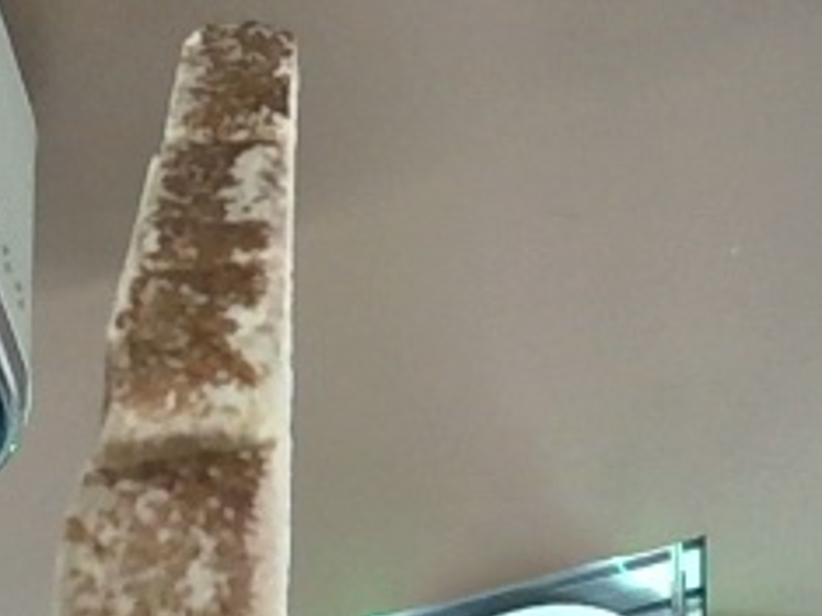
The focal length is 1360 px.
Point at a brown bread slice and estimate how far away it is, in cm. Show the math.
Location: (176, 509)
Edges: (65, 524), (289, 531)
Apparent span = √((289 − 65)² + (531 − 524)²) = 224 px
True span ≈ 2.2 cm
Distance = focal length × true span ÷ apparent span = 1360 × 2.2 ÷ 224 = 13.4 cm
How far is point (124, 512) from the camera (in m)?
0.126
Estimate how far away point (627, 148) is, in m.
0.572
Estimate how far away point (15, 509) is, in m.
0.625
